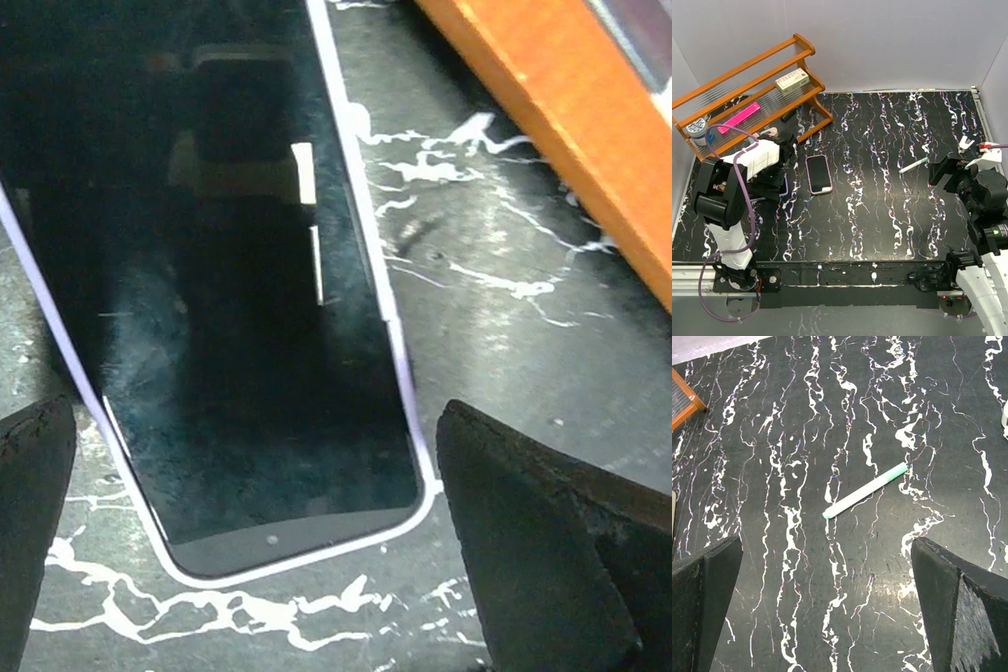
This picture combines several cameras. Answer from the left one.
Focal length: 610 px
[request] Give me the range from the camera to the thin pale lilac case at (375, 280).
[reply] About 13.8 cm.
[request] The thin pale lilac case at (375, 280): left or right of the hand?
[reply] Right.
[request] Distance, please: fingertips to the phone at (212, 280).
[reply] About 3.6 cm.
